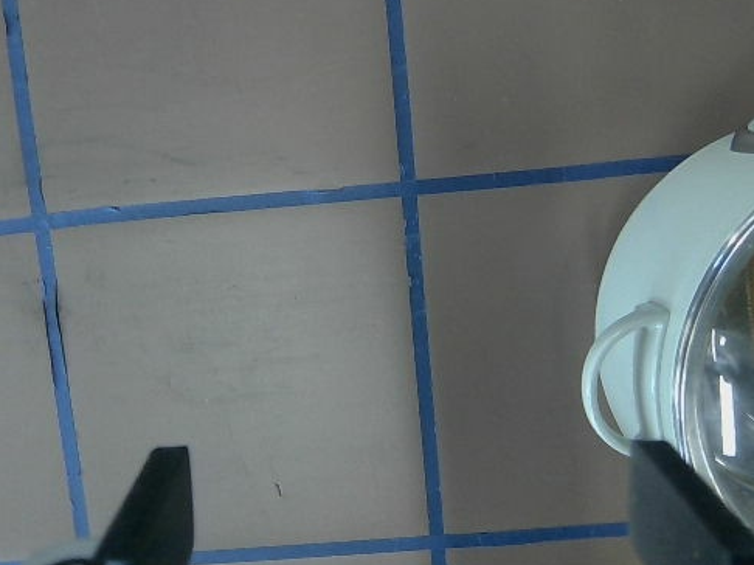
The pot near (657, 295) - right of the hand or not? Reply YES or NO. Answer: YES
